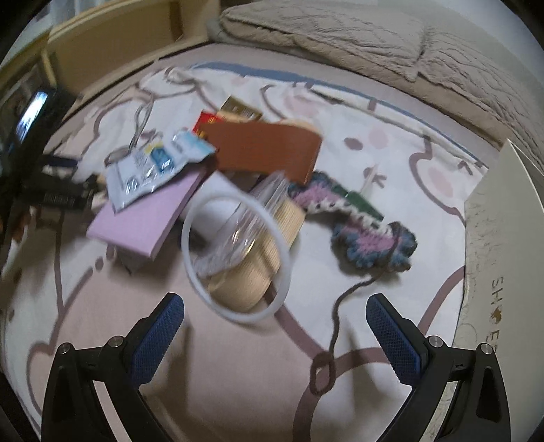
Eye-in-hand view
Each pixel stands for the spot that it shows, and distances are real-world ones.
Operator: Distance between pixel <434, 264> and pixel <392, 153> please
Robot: ~0.148 m
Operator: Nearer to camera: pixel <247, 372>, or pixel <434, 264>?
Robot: pixel <247, 372>
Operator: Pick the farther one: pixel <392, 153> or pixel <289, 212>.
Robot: pixel <392, 153>
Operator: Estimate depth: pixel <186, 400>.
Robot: ~0.091 m
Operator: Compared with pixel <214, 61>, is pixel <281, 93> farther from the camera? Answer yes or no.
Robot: no
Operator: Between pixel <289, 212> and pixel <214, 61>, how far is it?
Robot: ~0.613 m
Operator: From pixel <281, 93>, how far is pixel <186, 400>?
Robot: ~0.392 m
